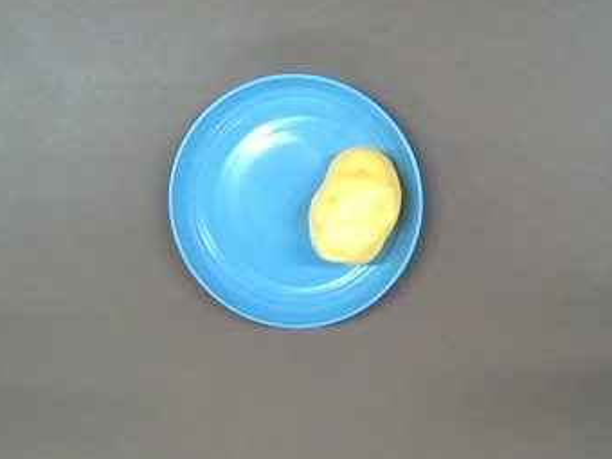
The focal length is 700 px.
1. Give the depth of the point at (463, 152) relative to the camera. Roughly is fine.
The point at (463, 152) has a depth from the camera of 55 centimetres.
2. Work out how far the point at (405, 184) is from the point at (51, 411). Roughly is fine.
Measured point to point, the point at (405, 184) and the point at (51, 411) are 36 centimetres apart.
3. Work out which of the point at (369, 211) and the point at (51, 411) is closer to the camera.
Between the point at (369, 211) and the point at (51, 411), the lens is nearest to the point at (369, 211).
